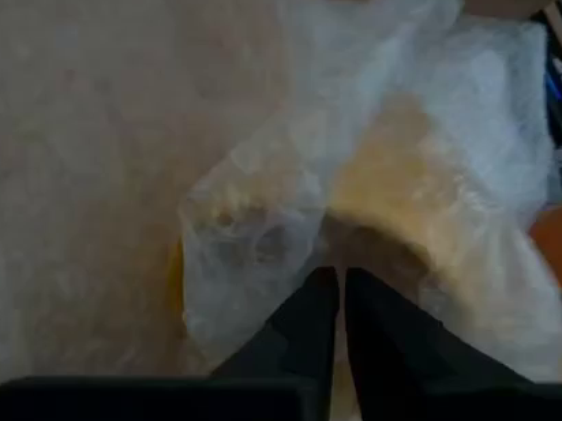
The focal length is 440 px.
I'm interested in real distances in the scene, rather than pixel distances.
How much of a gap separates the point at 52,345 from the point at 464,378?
112mm

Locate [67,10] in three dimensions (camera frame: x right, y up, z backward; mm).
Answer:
(-81, 76, -169)

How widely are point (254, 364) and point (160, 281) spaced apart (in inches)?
4.01

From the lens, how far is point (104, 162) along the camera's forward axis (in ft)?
0.51

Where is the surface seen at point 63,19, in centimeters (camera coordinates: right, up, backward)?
(-8.1, 7.2, -16.7)

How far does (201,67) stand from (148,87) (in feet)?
0.11

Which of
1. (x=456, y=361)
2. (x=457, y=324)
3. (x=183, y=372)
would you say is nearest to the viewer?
(x=456, y=361)

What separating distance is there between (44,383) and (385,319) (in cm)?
5.3

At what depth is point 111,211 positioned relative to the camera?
0.497 feet

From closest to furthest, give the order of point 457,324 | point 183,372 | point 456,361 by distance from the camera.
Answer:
1. point 456,361
2. point 457,324
3. point 183,372

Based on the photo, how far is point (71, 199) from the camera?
5.68 inches

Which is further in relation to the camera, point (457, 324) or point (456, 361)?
point (457, 324)

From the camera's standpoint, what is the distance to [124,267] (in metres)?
0.15

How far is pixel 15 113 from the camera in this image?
14.2 cm

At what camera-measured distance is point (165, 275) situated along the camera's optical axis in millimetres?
156

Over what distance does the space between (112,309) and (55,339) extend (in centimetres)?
1.8

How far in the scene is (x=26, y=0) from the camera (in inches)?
6.29

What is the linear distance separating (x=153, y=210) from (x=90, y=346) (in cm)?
5.2

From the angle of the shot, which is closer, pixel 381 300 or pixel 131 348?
pixel 381 300

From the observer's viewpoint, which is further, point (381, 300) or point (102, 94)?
point (102, 94)

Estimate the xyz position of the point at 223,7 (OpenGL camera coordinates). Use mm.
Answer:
(-30, 108, -234)

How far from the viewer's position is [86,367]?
12.9 centimetres

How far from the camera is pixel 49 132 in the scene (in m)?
0.15
